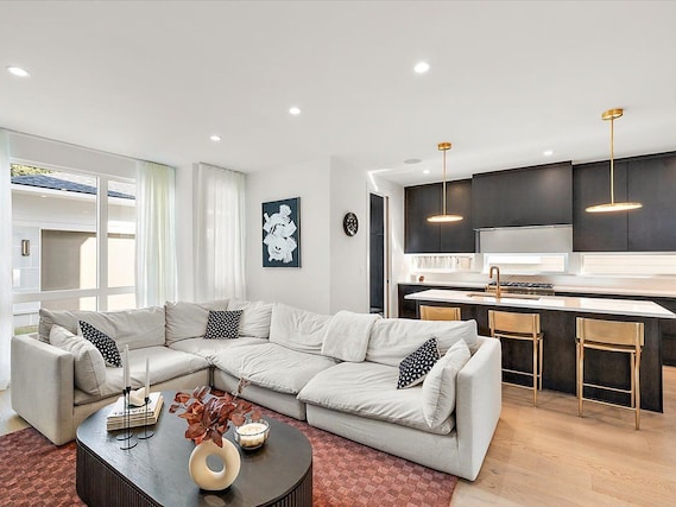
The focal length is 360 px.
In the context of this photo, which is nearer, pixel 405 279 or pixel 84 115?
pixel 84 115

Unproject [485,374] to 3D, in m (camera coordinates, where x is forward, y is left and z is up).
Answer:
(2.47, -0.99, -0.82)

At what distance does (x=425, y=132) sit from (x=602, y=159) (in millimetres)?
2973

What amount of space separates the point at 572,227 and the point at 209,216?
5198mm

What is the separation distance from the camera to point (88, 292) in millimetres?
4378

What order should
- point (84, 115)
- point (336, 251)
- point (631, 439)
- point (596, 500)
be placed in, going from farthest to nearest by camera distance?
point (336, 251) > point (84, 115) > point (631, 439) > point (596, 500)

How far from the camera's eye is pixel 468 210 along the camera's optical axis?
20.3 feet

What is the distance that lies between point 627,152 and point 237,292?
5561 millimetres

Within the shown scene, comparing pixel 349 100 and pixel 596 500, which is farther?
pixel 349 100

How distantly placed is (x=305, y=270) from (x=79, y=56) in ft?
10.7

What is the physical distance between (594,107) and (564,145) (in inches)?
49.4

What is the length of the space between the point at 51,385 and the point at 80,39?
2318 mm

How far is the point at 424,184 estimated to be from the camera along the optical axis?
666 centimetres

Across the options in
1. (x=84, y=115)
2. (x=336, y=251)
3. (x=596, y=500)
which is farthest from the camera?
(x=336, y=251)

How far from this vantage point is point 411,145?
4.28 m

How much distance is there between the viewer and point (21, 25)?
198 centimetres

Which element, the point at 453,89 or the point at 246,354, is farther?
the point at 246,354

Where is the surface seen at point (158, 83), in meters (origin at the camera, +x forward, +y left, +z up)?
(2.67, 1.34, 1.27)

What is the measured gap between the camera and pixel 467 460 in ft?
7.16

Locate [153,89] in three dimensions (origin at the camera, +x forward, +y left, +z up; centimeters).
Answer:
(276, 143, 127)

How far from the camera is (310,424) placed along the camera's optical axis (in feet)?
9.26

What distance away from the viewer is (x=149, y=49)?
2225 mm

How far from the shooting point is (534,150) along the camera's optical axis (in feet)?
15.0
